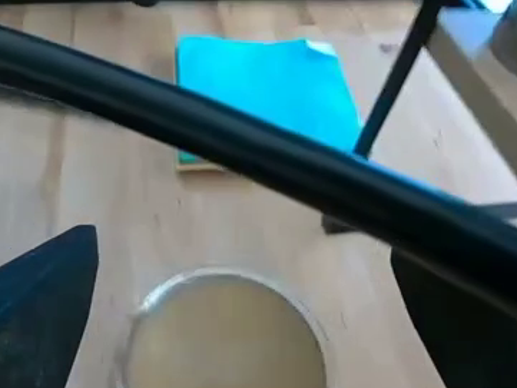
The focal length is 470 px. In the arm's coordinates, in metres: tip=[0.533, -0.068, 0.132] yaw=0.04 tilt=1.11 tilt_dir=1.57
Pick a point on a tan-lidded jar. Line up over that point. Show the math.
Tan-lidded jar: pixel (221, 358)
Going straight down, the gripper lands at: (231, 306)
Error right in the picture ≈ -0.002 m
Error up in the picture ≈ -0.012 m
Picture right, in the arm's axes = (cos(yaw), sin(yaw)) = (cos(0.04), sin(0.04)) = (0.999, 0.040)
Picture up, in the arm's axes = (-sin(yaw), cos(yaw)) = (-0.040, 0.999)
Move = error right × picture right + error up × picture up = -0.002 × (0.999, 0.040) + (-0.012) × (-0.040, 0.999) = (-0.002, -0.012) m
Goal = tip + move = (0.533, -0.068) + (-0.002, -0.012) = (0.531, -0.080) m
Length of the move = √((-0.002)² + (-0.012)²) = 0.012 m
Already lined up (within 0.02 m)? 0.012 < 0.02, so yes
